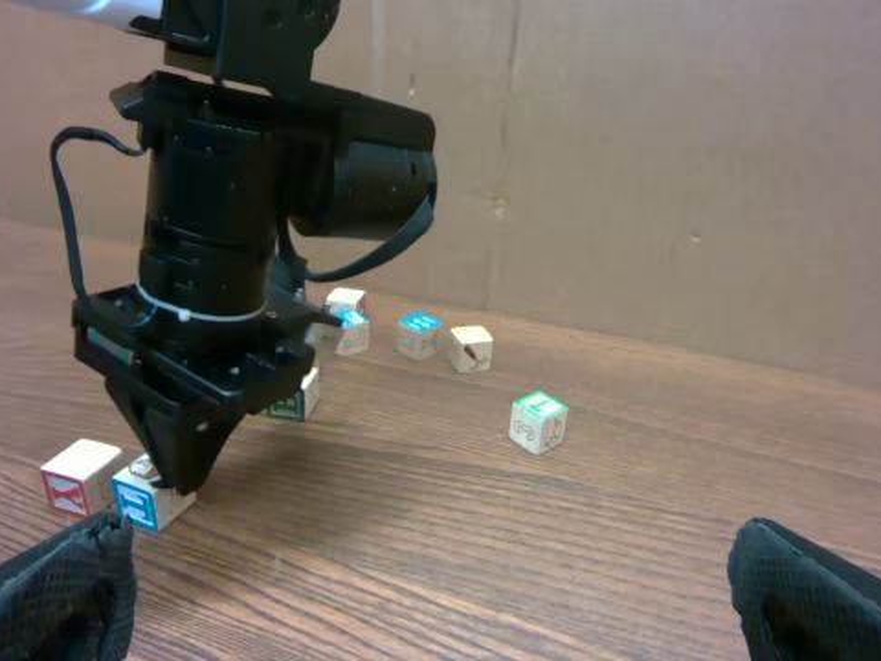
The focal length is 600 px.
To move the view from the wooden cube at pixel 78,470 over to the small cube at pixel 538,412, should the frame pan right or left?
right
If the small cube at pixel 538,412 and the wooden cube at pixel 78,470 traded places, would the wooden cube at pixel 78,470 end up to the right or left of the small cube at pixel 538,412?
right
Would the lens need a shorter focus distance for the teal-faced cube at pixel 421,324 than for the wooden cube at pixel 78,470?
no
